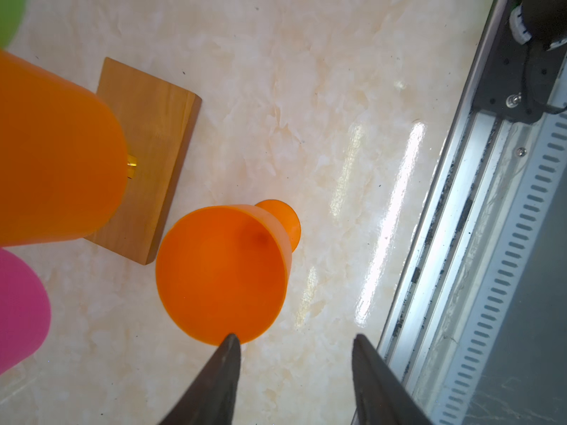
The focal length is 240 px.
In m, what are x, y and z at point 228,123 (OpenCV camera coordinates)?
(-0.069, -0.106, 0.305)

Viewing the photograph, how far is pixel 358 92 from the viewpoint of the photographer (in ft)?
0.92

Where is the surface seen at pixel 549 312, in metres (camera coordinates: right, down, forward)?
(0.321, 0.113, 0.272)

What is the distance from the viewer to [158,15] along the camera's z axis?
0.30 metres

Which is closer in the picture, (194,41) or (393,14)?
(393,14)

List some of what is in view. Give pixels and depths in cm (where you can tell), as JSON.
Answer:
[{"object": "orange wine glass", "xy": [220, 271]}, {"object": "metal rail", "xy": [479, 257], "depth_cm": 27.8}]

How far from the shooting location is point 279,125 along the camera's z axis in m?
0.30

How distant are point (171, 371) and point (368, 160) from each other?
1.262 ft

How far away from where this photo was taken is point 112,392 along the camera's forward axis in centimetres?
36.5

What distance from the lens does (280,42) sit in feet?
0.94

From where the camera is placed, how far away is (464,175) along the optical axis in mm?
274

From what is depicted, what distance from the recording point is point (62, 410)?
1.245 ft

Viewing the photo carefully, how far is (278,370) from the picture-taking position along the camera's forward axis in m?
0.33

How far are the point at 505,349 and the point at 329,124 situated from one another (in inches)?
13.40

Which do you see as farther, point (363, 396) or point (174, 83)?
point (174, 83)

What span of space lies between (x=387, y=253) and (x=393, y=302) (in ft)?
0.20

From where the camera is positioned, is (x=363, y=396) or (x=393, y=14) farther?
(x=393, y=14)

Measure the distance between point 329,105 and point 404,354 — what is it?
0.31 metres
